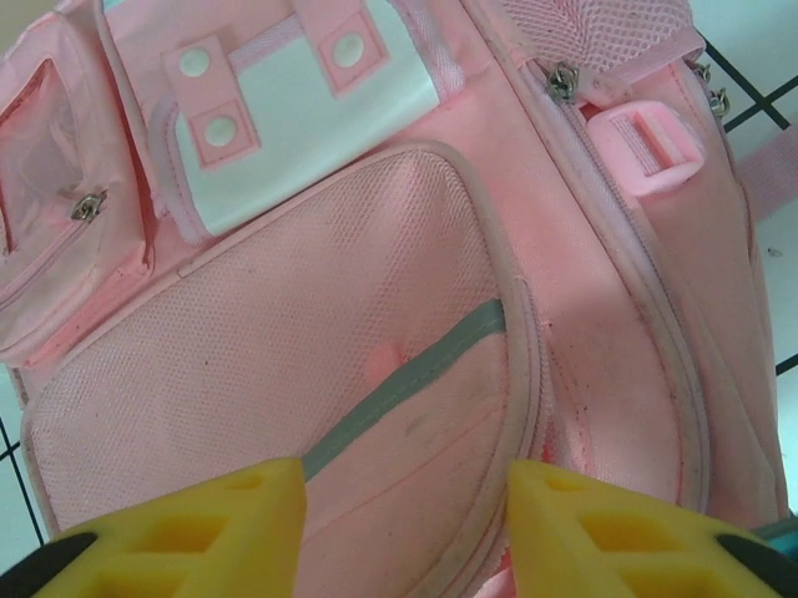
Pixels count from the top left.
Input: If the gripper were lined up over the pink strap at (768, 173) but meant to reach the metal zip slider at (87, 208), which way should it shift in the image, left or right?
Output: left
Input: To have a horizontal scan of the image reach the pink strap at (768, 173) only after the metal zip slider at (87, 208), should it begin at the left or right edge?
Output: left
